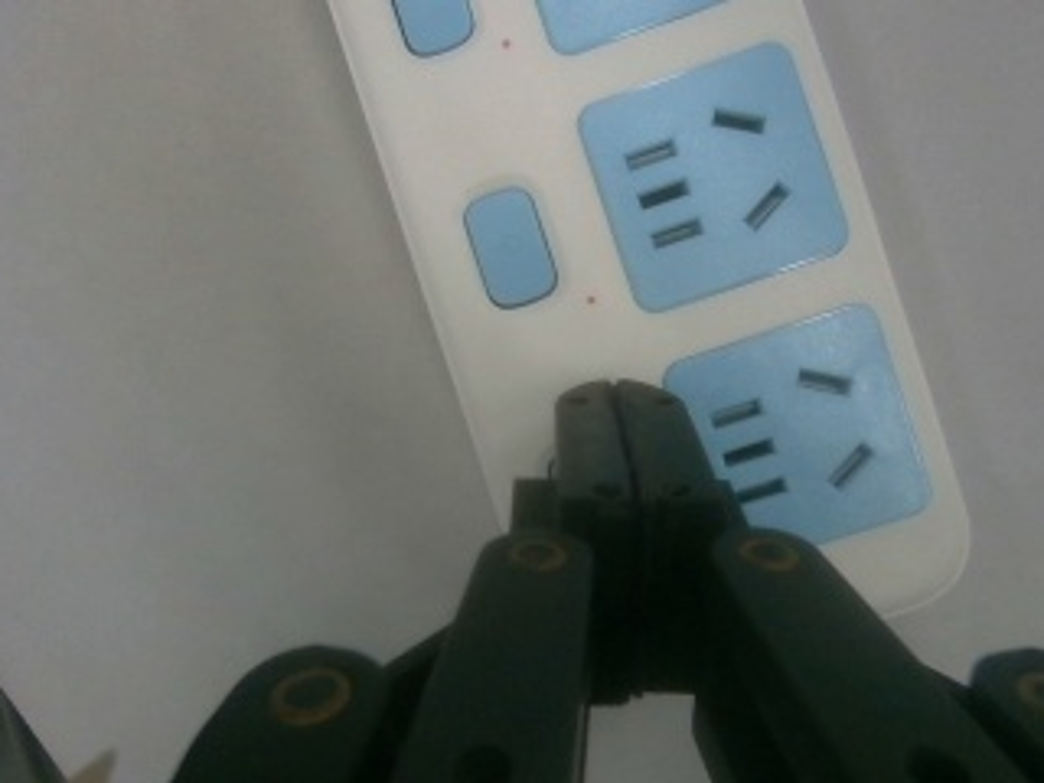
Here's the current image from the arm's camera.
What is the direct line distance between the blue switch button at column 510, row 249 and the strip at column 510, row 373? 0.019 metres
